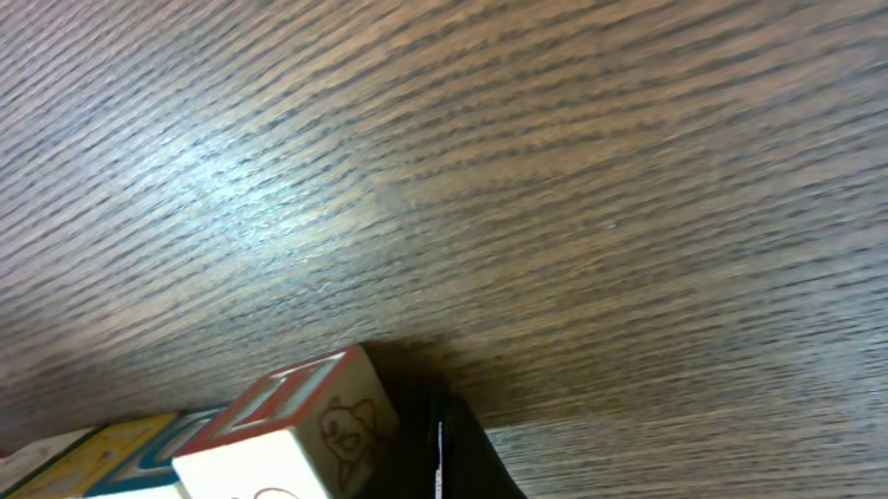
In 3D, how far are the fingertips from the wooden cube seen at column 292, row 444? 3 centimetres
